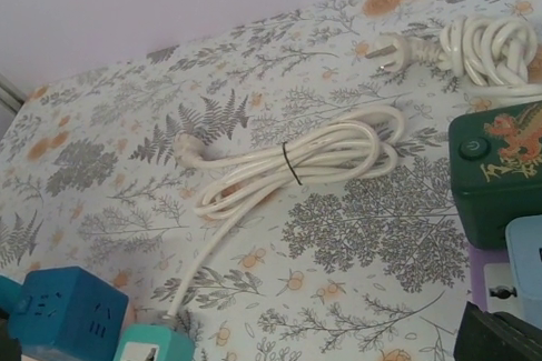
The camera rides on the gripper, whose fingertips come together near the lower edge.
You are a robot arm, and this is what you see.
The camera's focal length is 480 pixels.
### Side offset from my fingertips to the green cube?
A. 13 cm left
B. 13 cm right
B

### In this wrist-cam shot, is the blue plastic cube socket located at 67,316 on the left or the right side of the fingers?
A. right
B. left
B

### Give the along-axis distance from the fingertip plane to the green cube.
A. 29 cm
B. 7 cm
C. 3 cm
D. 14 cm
D

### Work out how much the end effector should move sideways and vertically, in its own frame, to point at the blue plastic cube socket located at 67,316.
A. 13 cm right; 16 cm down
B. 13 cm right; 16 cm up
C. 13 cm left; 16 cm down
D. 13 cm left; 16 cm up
C

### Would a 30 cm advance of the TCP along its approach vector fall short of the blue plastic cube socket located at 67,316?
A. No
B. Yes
A

